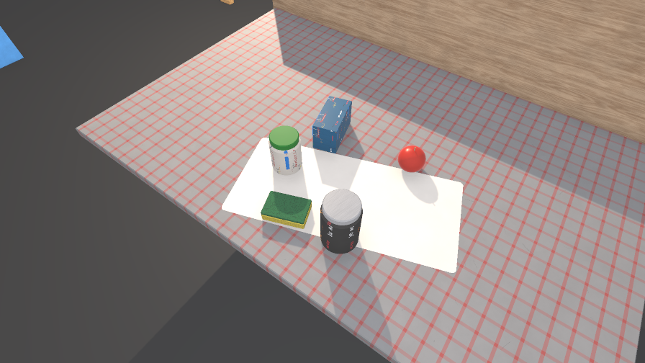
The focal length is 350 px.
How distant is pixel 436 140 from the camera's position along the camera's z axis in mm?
903

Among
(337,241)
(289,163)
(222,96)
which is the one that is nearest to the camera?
(337,241)

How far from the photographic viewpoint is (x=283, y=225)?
74.6cm

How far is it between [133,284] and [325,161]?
0.940 meters

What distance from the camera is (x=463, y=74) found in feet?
3.485

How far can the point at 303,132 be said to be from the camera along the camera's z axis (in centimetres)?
92.1

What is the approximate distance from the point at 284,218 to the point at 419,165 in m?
0.326

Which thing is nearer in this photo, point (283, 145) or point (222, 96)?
point (283, 145)

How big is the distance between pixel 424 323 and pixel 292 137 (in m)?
0.449

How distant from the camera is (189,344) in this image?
1176 millimetres

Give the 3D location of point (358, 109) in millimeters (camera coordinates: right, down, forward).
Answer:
(101, -201, 977)

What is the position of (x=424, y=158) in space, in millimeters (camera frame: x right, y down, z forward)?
(232, -53, 802)

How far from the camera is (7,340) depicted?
118.4cm

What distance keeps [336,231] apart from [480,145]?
1.605 ft

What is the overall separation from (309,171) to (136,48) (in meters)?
2.031

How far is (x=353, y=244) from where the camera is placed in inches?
27.04

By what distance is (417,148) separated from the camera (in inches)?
31.78

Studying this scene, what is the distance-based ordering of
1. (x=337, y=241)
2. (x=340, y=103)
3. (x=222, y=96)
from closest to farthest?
(x=337, y=241) < (x=340, y=103) < (x=222, y=96)

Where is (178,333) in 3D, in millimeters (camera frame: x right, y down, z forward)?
(-489, 515, 1199)

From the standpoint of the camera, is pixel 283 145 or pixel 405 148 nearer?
pixel 283 145

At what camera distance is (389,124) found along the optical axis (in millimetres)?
940

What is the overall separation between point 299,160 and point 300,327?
0.677 metres
